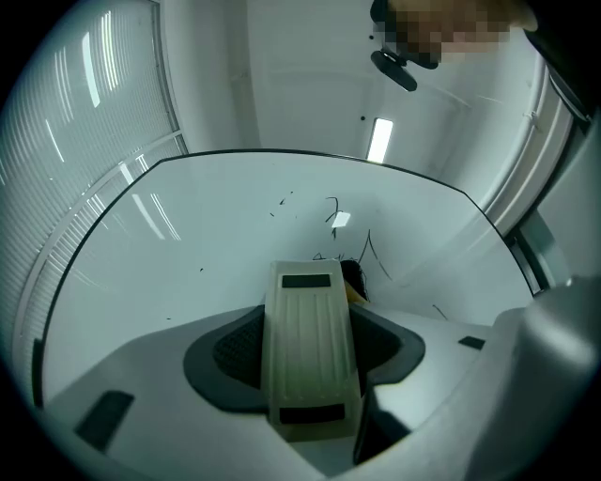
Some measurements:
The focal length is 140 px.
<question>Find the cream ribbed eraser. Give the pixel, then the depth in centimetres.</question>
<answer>309,357, 6.7 centimeters</answer>
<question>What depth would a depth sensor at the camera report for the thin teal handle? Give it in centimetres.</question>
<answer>Can't see any thin teal handle</answer>
